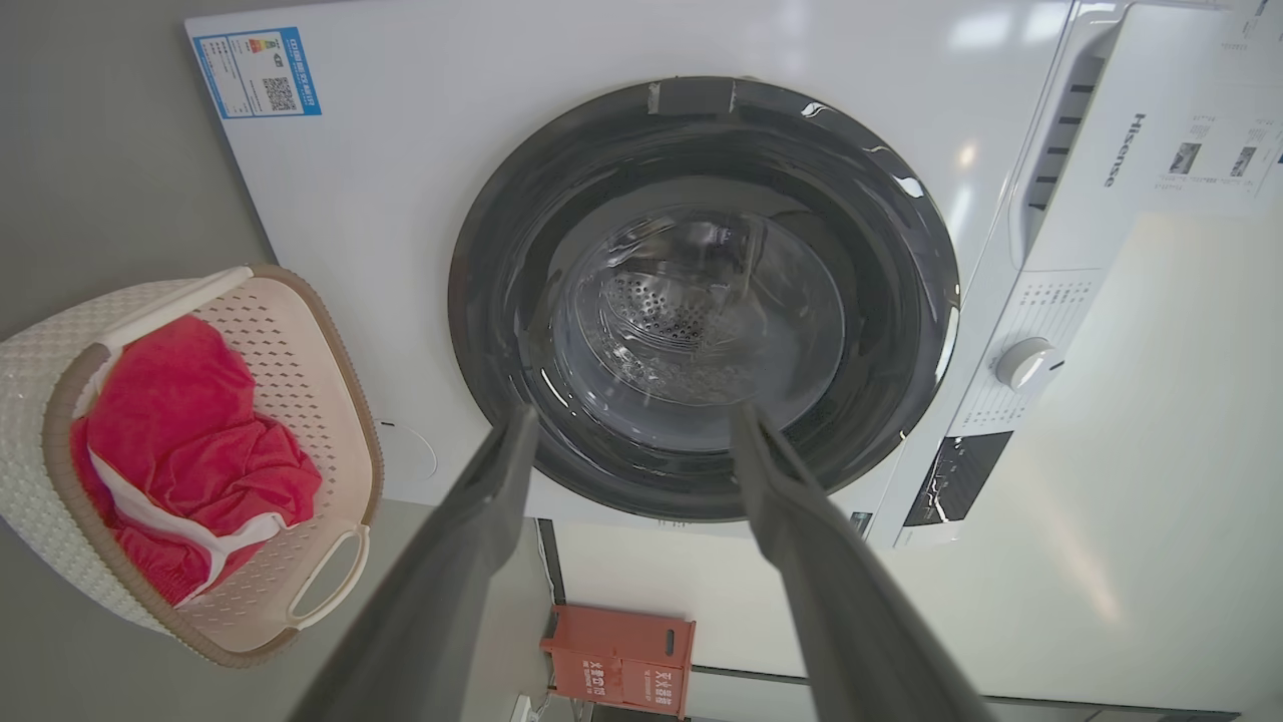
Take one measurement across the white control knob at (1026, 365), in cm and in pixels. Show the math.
Real size ≈ 5.6 cm
Edge pixels: (1008, 384), (1049, 343)
Size in pixels = sqrt((1049 - 1008)^2 + (384 - 343)^2) = 58 px
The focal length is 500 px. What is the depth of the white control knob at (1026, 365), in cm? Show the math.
Distance = focal length * real size / size in pixels = 500 * 5.6 / 58 = 48.3 cm
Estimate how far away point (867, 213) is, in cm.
42.2
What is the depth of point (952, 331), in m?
0.48
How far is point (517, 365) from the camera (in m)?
0.57
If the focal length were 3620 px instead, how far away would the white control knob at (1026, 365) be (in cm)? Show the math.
Distance = focal length * real size / size in pixels = 3620 * 5.6 / 58 = 349.5 cm
